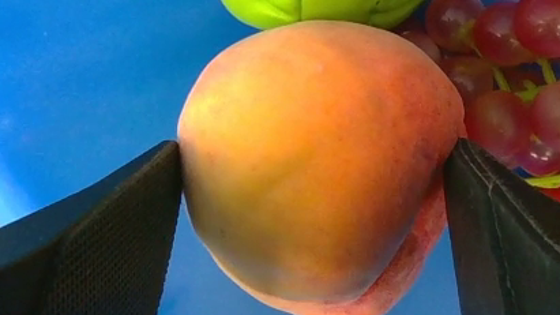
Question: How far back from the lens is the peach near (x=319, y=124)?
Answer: 0.120 metres

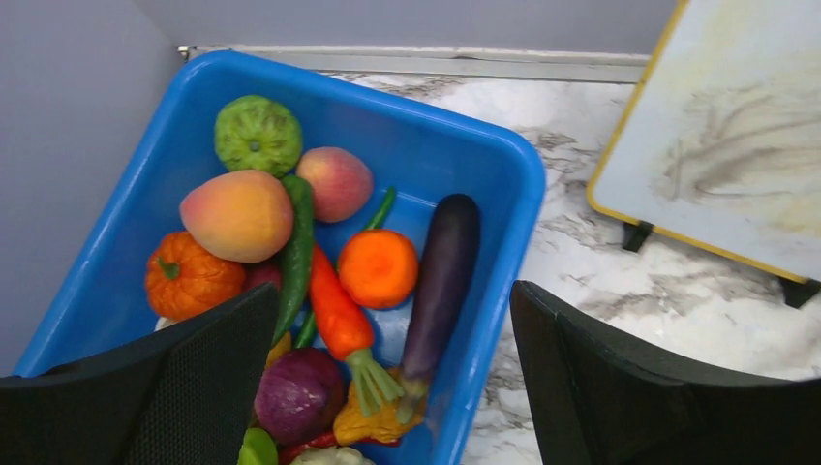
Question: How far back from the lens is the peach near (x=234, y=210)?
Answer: 0.298 metres

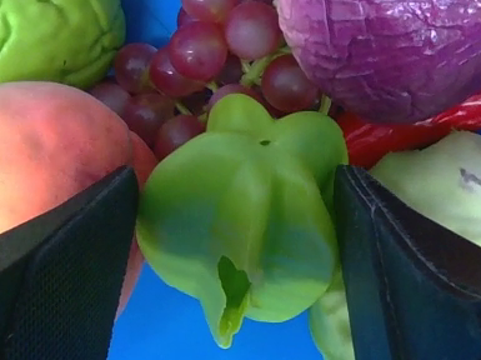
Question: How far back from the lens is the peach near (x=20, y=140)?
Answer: 0.131 metres

